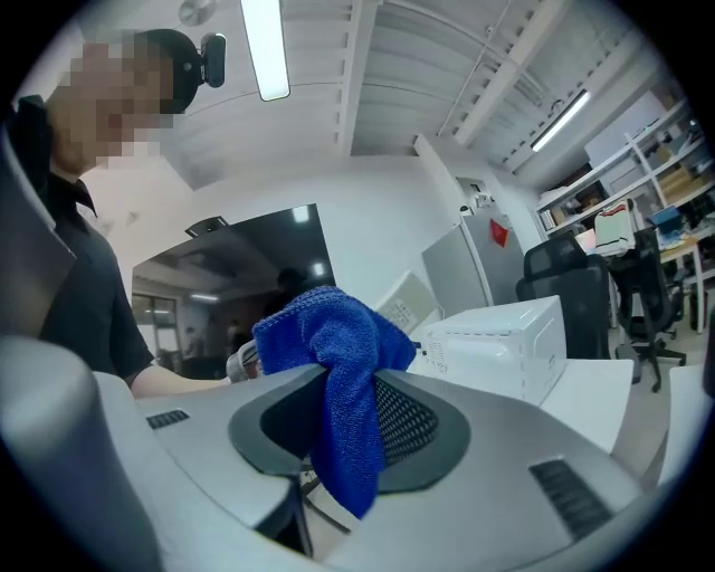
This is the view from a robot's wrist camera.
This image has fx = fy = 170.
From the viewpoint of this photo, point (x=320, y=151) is 151 cm away.
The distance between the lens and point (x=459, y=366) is 48 cm.
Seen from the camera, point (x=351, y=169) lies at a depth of 149 cm.
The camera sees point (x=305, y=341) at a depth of 11 cm.
